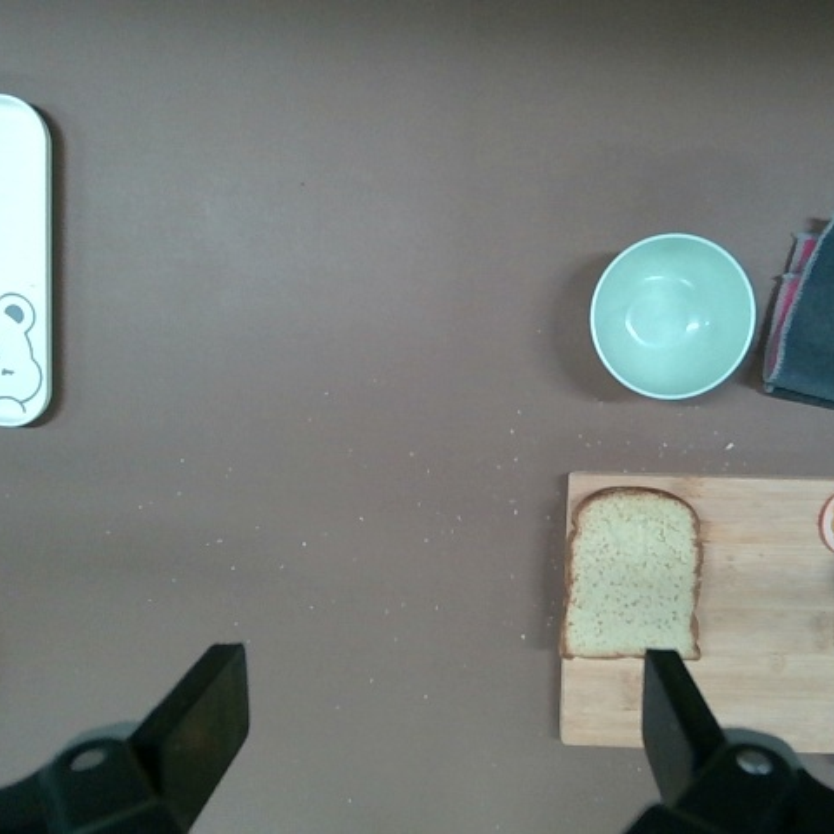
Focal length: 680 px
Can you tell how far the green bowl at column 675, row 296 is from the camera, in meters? about 0.522 m
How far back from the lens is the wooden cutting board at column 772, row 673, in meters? about 0.558 m
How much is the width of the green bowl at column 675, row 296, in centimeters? about 11.8 cm
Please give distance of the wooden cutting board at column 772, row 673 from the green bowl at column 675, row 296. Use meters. about 0.323 m
